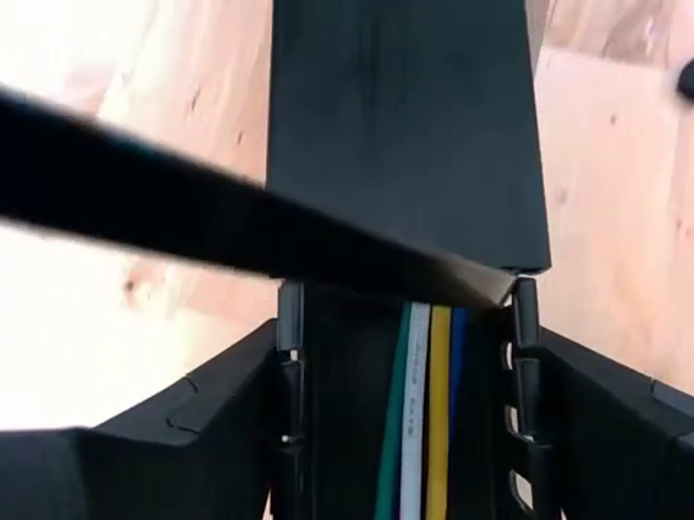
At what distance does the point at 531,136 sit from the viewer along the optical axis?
0.09m

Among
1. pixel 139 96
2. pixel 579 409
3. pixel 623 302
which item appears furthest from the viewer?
pixel 139 96

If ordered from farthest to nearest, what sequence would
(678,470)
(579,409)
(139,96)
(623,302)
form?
(139,96), (623,302), (579,409), (678,470)

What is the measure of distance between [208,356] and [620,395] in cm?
10.4

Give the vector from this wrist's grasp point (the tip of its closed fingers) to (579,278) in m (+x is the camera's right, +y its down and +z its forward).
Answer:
(0.052, -0.015, 0.023)

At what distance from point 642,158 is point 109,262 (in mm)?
163

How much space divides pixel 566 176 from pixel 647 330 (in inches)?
1.95

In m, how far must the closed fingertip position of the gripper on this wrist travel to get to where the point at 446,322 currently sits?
0.02

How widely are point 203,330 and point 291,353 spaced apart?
57mm

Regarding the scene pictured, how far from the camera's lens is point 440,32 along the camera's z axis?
8.9 centimetres

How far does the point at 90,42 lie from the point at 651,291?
0.19m

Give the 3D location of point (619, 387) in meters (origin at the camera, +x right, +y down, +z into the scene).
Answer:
(0.042, 0.020, 0.070)

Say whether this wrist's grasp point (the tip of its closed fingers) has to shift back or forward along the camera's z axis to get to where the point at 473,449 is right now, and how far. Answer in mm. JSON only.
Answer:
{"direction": "back", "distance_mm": 20}

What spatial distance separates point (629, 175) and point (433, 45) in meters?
0.09

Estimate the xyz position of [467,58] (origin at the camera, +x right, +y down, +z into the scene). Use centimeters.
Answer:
(2.3, -3.8, 8.9)

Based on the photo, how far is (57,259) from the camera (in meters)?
0.14

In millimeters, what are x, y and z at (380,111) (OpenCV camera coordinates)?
(6, -27, 86)

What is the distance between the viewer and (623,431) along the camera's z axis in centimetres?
6.6

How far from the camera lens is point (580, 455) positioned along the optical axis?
77mm

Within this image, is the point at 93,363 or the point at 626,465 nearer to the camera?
the point at 626,465

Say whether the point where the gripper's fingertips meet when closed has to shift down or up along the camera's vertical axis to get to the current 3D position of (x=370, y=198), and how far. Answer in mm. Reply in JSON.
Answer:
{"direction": "up", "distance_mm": 31}

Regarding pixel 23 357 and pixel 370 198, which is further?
pixel 23 357

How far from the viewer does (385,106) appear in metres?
0.09

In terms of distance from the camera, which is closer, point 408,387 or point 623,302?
point 408,387

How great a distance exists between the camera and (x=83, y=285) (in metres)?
0.14

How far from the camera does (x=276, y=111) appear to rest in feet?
0.28

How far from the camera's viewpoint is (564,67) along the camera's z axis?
5.71 inches
